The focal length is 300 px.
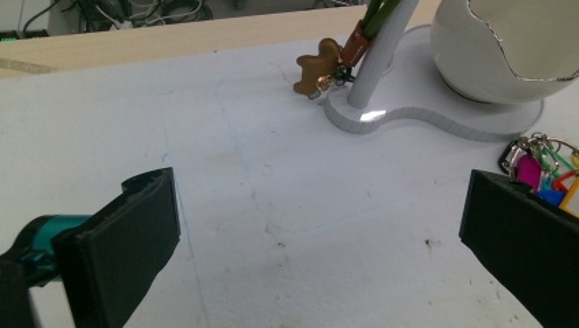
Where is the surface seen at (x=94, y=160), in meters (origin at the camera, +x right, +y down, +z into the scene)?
(-0.152, -0.003, 0.230)

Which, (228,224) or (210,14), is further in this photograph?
(210,14)

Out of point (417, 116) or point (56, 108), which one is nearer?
point (56, 108)

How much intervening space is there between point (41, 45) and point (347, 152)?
33.6 centimetres

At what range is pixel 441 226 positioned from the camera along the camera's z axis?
23.9 cm

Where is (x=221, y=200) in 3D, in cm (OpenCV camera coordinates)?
(-5.2, 2.8, 22.7)

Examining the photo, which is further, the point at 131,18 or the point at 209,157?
the point at 131,18

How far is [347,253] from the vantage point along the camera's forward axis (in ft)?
0.714

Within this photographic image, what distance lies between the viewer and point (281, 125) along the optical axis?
0.889ft

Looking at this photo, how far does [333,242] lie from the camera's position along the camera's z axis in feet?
0.724

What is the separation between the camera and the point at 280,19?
38.4cm

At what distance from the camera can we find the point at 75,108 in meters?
0.251

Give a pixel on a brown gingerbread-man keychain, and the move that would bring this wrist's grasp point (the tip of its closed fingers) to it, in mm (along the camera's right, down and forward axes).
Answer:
(314,64), offset (13, -98, 157)

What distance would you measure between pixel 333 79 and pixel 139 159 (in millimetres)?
185

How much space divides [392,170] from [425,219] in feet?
0.161

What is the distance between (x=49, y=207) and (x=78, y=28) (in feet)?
4.173

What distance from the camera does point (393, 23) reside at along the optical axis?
0.676ft

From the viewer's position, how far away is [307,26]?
382 millimetres
